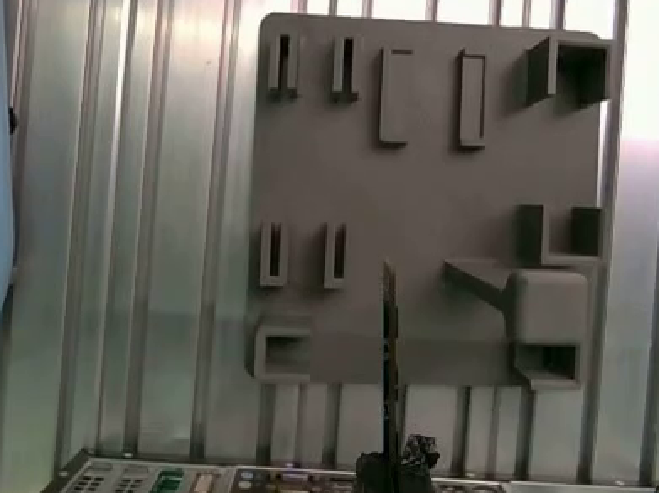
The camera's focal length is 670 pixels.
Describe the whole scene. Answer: A large grey panel with raised slots and pockets sits against a ribbed, shiny metal surface. A thin, dark upright piece rises from the bottom centre in front of it. Along the bottom edge is part of another panel with small, varied details, including some green.
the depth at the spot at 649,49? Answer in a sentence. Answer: In this image, the depth of the spot at 649,49 is roughly 39.7 cm.
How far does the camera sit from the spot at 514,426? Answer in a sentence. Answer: The spot at 514,426 sits 41.1 cm from the camera.
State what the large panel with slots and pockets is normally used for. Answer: Holding parts or items in place
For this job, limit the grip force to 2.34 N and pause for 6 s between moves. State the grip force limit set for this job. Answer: 2.34 N
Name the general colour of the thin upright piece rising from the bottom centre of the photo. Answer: Dark, nearly black
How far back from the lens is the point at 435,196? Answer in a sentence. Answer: Seen from the camera, the point at 435,196 lies at a depth of 39.4 cm.
